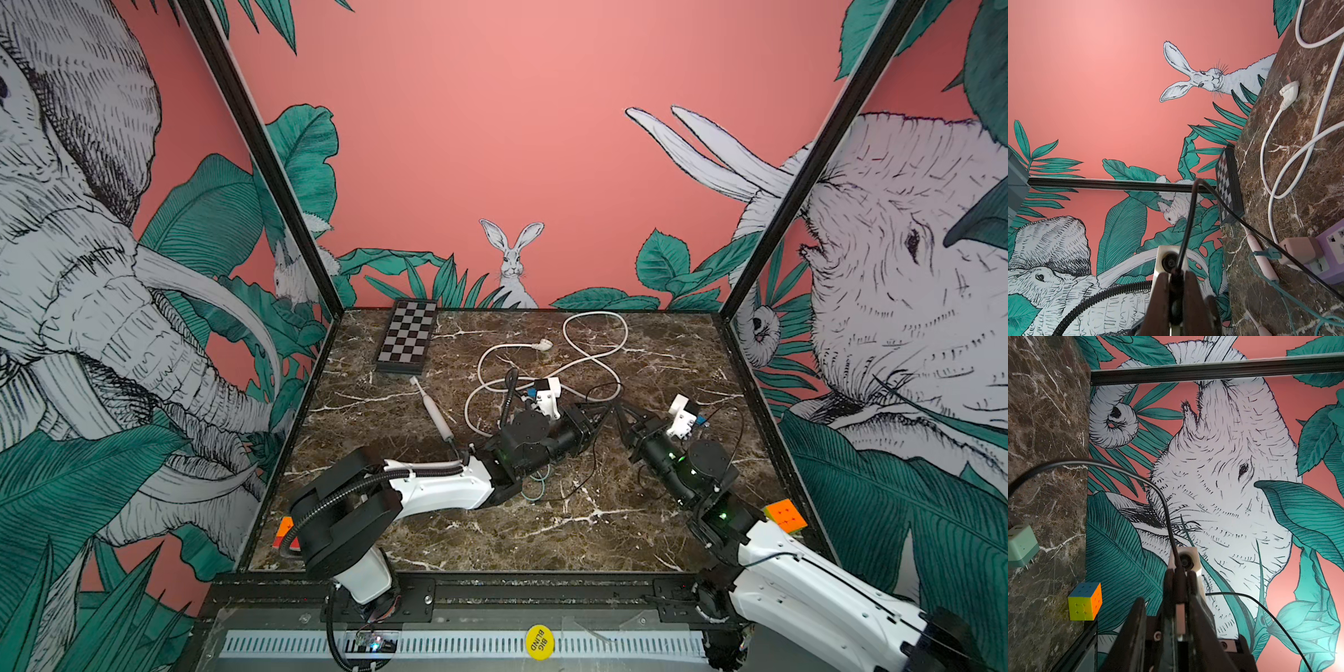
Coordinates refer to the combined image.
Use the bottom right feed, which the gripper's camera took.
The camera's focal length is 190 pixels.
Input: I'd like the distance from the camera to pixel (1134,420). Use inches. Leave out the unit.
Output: 25.1
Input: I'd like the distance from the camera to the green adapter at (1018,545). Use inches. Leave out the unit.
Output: 10.0
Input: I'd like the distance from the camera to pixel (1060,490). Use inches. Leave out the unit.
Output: 15.5
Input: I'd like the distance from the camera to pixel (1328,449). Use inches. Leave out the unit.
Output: 24.4
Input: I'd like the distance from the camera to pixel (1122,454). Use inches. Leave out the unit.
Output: 24.5
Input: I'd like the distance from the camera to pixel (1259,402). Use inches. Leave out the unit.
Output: 25.2
